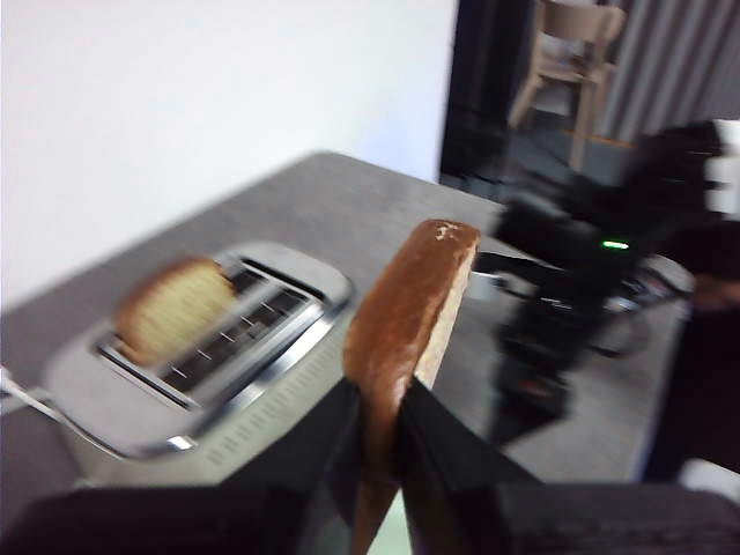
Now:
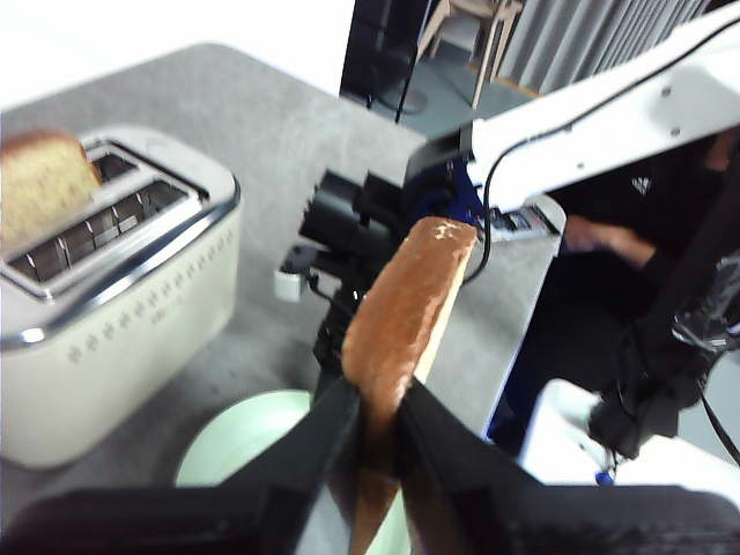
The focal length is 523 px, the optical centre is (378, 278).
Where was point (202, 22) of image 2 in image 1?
[310, 136]
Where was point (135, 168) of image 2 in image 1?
[262, 279]
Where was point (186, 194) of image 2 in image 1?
[305, 298]
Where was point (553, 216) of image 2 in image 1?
[675, 278]
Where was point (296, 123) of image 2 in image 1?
[398, 213]
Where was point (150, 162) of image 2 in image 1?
[274, 273]
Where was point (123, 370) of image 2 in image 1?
hidden
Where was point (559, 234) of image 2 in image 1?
[686, 297]
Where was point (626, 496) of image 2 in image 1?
on the gripper
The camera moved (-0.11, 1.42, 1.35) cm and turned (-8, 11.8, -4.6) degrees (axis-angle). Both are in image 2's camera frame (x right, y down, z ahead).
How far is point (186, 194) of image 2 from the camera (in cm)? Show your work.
Match in image 1: (305, 298)
Lens distortion: small
Corrected for the turn = (305, 298) rotated by (8, -11.8, 4.6) degrees = (191, 213)
Disparity in y = 213 − 194 = 19 px
Pixels from centre = 213 − 278 = -65 px
Depth = (focal length × move down − pixels from centre × move ahead) / disparity = (523 × 1.42 − (-65) × 1.35) / 19 = (742.66 − (-87.75)) / 19 = 830.41 / 19 = 43.7 cm
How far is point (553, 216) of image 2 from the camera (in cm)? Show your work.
Match in image 1: (675, 278)
Lens distortion: small
Corrected for the turn = (675, 278) rotated by (8, -11.8, 4.6) degrees = (549, 225)
Disparity in y = 225 − 216 = 9 px, too small to triangulate
Depth by eye ≈ 89.3 cm
